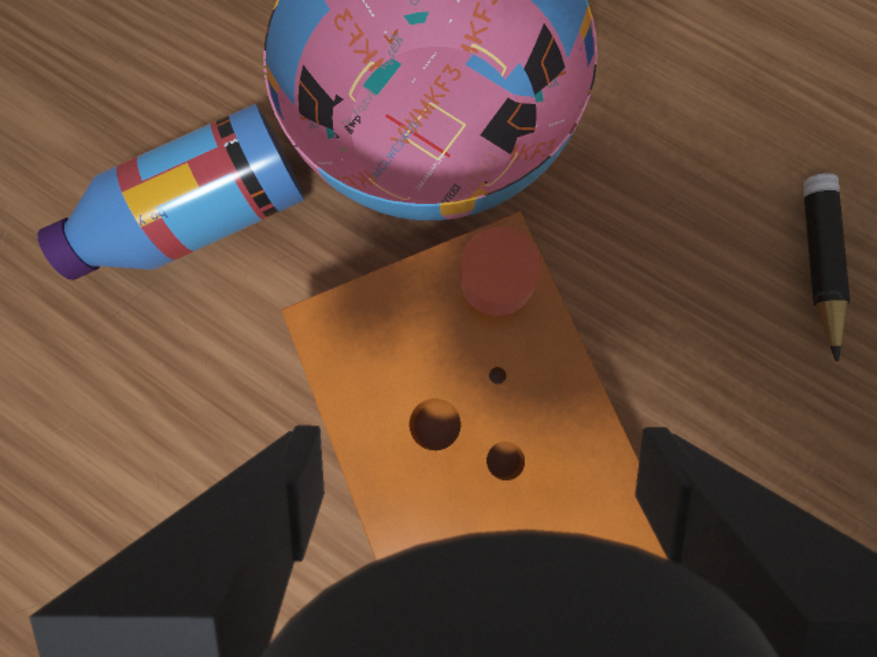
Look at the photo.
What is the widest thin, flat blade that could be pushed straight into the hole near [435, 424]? Roughly 1in
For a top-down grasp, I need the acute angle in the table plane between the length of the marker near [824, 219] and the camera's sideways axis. Roughly 88 deg
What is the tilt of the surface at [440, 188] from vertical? Roughly 90 deg
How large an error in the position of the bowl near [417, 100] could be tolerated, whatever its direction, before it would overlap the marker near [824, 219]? Roughly 5in
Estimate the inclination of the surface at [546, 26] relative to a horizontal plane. Roughly 67 deg
